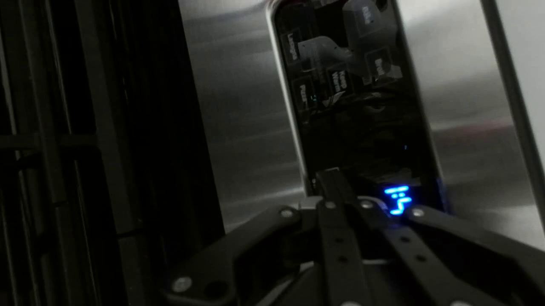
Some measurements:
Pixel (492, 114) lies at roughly 13.8 cm from the camera.
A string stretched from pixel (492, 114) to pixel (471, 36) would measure 3.6 cm.
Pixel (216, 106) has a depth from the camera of 20.0 cm.
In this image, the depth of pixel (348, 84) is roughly 16.9 cm.
